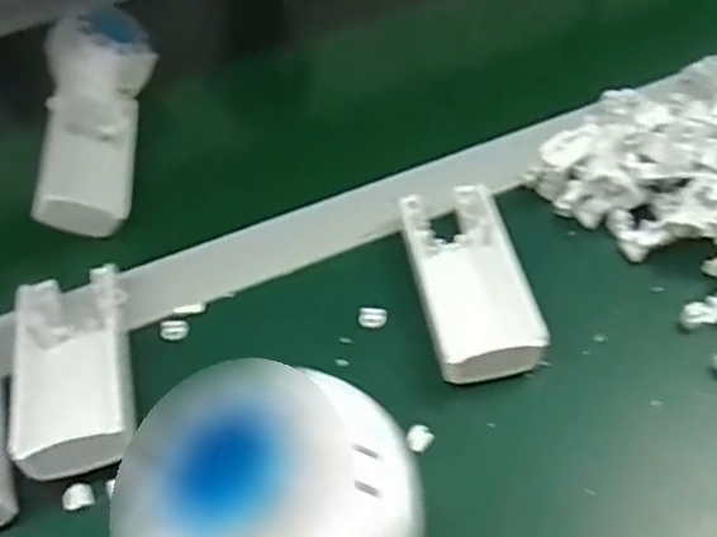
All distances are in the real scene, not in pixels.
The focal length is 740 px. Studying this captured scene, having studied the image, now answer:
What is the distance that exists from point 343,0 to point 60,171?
1.108m

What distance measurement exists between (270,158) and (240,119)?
5.00 inches

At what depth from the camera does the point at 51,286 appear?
379 millimetres

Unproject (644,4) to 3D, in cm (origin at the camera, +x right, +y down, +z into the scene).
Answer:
(65.5, -60.6, 170.5)

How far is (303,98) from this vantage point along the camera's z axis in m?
1.426

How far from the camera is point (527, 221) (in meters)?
0.396

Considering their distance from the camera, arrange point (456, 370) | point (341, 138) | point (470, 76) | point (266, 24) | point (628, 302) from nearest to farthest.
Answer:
1. point (456, 370)
2. point (628, 302)
3. point (266, 24)
4. point (341, 138)
5. point (470, 76)

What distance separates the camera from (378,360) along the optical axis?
35.6cm

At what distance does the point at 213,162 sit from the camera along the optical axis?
1303mm

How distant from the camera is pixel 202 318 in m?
0.380

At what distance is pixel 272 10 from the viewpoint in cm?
127.5

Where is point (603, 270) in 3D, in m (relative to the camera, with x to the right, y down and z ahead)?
(0.124, 0.001, 0.376)

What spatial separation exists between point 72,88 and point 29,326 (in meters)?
0.178

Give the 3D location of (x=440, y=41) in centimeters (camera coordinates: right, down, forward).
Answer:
(18.0, -50.1, 163.6)

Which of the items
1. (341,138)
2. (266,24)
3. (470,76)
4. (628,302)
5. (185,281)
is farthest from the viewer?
(470,76)

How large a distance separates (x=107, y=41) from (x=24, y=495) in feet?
0.955

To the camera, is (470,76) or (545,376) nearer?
(545,376)

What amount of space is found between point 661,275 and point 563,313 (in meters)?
0.057

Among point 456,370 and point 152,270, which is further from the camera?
point 152,270

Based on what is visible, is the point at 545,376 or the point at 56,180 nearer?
the point at 545,376

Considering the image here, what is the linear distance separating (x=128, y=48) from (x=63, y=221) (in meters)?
0.142

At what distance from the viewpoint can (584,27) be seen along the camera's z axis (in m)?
1.726

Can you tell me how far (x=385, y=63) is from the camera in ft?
5.122
